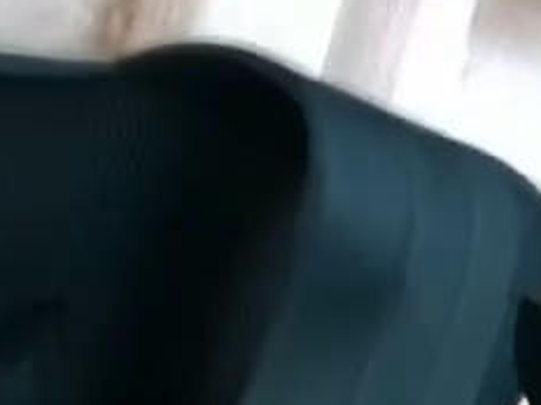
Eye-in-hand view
Depth of pixel (x=213, y=208) from the viewer?
(A) 22.7 cm (B) 36.3 cm (C) 14.2 cm (D) 8.9 cm
=> C
What's the camera depth reading for pixel (x=150, y=159)?
(A) 29.9 cm (B) 14.1 cm (C) 6.6 cm
=> B
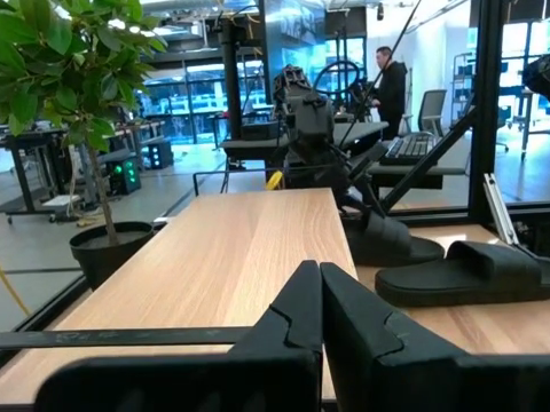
Depth of pixel (x=36, y=226) from the viewer?
(A) 656.3 cm (B) 350.1 cm (C) 99.6 cm (D) 186.8 cm
=> B
What's the camera depth reading for pixel (x=360, y=382)?
(A) 4.8 cm (B) 6.7 cm
=> B
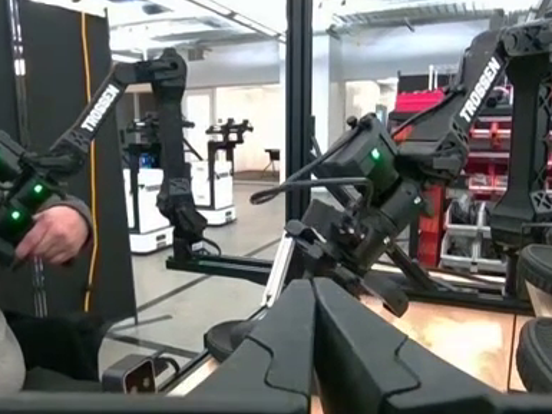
Depth of pixel (x=59, y=60) from the viewer?
(A) 222.8 cm (B) 389.1 cm (C) 679.5 cm
=> A
What's the camera depth reading for pixel (x=215, y=271)?
(A) 47.5 cm (B) 92.2 cm
=> B
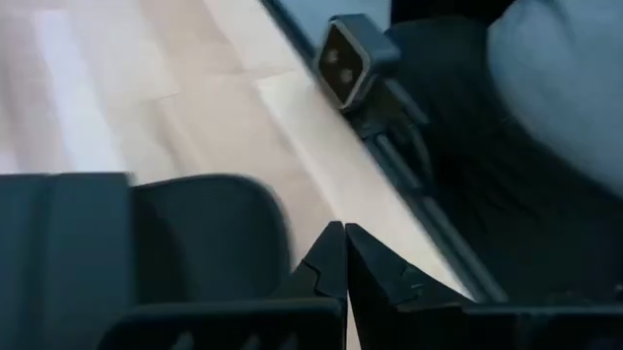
Depth of pixel (x=95, y=139) from the viewer?
(A) 18.2 cm (B) 82.6 cm (C) 8.5 cm (D) 38.7 cm
=> A
What's the camera depth reading for pixel (x=342, y=294)?
(A) 6.2 cm (B) 9.7 cm
=> A
